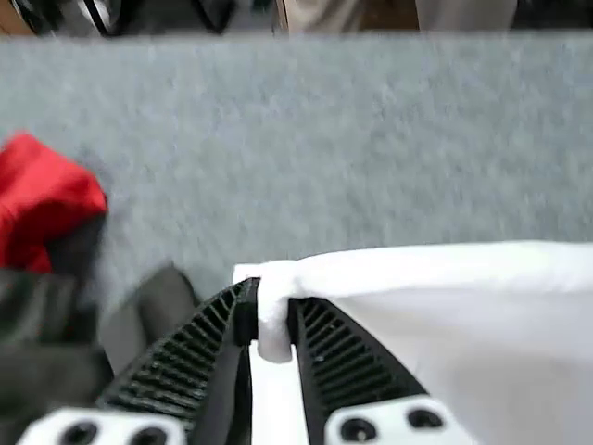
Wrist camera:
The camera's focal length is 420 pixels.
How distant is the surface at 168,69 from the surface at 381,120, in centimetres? About 18.1 cm.
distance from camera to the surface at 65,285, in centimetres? About 24.1 cm from the camera.
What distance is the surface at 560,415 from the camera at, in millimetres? Somewhere near 172 mm.
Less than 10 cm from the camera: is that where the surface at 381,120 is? nope
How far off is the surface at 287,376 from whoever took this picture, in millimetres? 218 mm or so.
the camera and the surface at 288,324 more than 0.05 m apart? yep
